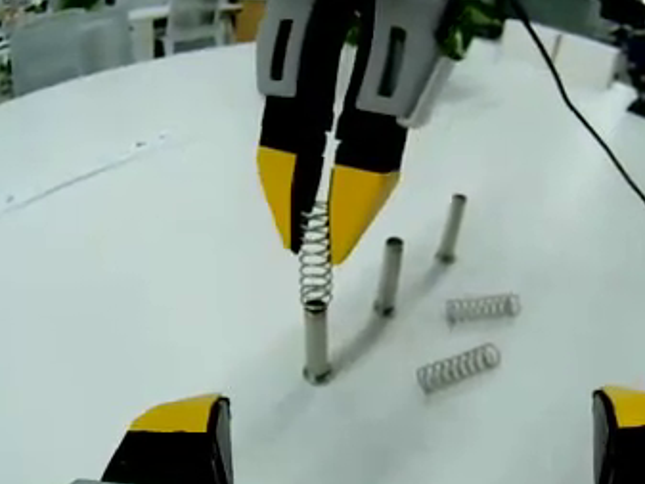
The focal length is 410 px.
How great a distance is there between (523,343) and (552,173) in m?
0.33

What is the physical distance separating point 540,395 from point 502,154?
15.51 inches

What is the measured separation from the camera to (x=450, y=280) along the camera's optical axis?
0.31 m

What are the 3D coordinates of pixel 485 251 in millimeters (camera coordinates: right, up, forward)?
(143, -10, 338)

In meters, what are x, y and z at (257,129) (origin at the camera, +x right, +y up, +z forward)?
(-0.095, 0.156, 0.554)

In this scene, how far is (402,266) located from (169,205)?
235 mm

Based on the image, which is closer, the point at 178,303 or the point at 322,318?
the point at 322,318

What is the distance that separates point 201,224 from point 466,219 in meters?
0.25

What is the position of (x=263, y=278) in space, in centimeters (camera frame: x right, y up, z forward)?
(-4.6, -2.8, 30.7)

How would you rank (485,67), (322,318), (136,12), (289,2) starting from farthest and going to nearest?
1. (136,12)
2. (485,67)
3. (322,318)
4. (289,2)

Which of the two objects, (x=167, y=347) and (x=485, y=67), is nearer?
(x=167, y=347)

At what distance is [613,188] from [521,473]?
0.45 m

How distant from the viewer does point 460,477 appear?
179mm

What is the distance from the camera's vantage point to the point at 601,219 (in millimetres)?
384

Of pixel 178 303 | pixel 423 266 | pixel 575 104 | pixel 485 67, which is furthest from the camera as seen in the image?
pixel 485 67

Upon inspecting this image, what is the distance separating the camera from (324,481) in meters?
0.18

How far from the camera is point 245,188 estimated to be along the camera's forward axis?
417 millimetres

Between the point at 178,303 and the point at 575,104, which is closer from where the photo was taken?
the point at 178,303

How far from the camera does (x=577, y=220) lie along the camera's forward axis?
1.245ft

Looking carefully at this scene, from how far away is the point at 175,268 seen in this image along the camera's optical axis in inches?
12.29

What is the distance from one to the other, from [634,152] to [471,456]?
0.69 m

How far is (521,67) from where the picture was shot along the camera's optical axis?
116.8 centimetres

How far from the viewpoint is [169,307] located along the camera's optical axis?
0.917ft
